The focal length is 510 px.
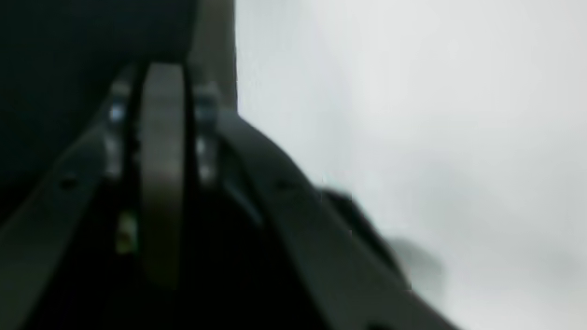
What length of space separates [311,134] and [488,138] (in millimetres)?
51

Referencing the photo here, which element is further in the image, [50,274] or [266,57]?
[266,57]

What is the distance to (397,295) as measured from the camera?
6.9 cm

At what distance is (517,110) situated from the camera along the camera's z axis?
16.9cm

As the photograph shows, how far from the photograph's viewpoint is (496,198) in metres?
0.166

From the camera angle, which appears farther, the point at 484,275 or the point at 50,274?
the point at 484,275

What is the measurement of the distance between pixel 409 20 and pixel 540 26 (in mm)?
37

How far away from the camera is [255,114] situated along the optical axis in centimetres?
17.1

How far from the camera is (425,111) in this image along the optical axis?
0.555ft

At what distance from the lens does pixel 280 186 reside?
0.285 feet

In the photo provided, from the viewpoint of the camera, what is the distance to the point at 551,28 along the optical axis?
172 millimetres

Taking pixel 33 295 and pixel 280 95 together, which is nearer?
pixel 33 295

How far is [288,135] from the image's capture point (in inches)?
6.65

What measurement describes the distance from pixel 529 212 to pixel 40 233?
5.54 inches

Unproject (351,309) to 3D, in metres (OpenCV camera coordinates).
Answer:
(0.006, 0.017, 0.065)

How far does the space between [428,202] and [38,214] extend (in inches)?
4.78

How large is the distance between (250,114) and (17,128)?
3.25 inches

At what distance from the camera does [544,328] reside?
6.40 inches

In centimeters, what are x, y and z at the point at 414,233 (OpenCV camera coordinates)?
(3.4, 2.0, 16.5)

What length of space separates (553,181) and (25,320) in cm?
15.3

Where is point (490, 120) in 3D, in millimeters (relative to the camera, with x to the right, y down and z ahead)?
(56, -14, 169)
